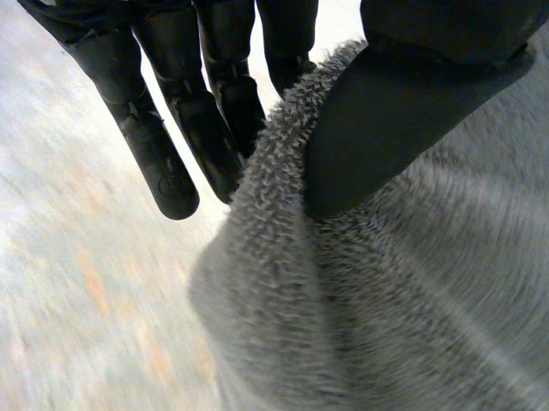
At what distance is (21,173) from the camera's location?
0.598 meters

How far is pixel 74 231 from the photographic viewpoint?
0.552 m

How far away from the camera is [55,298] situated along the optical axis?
19.95 inches

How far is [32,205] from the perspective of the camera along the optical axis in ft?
1.874

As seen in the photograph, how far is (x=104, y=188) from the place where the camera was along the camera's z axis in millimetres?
585

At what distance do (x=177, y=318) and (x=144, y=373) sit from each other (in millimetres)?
83

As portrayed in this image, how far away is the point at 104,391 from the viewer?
1.479 ft

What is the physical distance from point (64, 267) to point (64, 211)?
101 mm

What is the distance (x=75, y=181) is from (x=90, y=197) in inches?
1.86

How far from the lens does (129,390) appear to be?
17.80 inches

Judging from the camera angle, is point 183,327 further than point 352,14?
No

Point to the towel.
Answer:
(386,300)

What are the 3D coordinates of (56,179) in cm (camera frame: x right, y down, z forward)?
(-38.9, -5.2, 59.3)

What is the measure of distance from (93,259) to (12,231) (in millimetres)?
152

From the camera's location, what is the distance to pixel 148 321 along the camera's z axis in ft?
1.612

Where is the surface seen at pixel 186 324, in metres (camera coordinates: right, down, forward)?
(-0.129, 0.169, 0.489)
